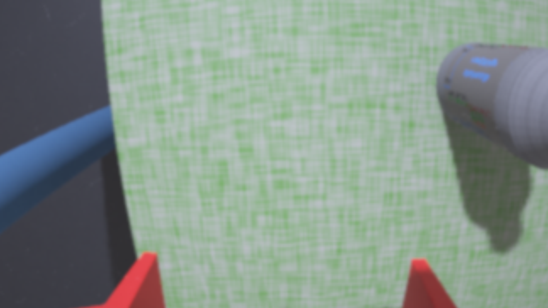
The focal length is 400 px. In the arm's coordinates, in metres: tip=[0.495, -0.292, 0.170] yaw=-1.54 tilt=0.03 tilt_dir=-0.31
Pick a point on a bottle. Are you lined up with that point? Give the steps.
Bottle: pixel (536, 106)
Spot straight below the gripper: (284, 141)
Error right in the image ≈ 0.109 m
Error up in the image ≈ 0.048 m
Image right, in the arm's axes = (cos(yaw), sin(yaw)) = (cos(-1.54), sin(-1.54)) = (0.031, -1.000)
Image up, in the arm's axes = (-sin(yaw), cos(yaw)) = (1.000, 0.031)
Move = error right × image right + error up × image up = 0.109 × (0.031, -1.000) + 0.048 × (1.000, 0.031) = (0.051, -0.108) m
Goal = tip + move = (0.495, -0.292) + (0.051, -0.108) = (0.546, -0.400) m
Distance to move = √(0.051² + (-0.108)²) = 0.119 m
Lined up (within 0.02 m)? 0.119 ≥ 0.02, so no
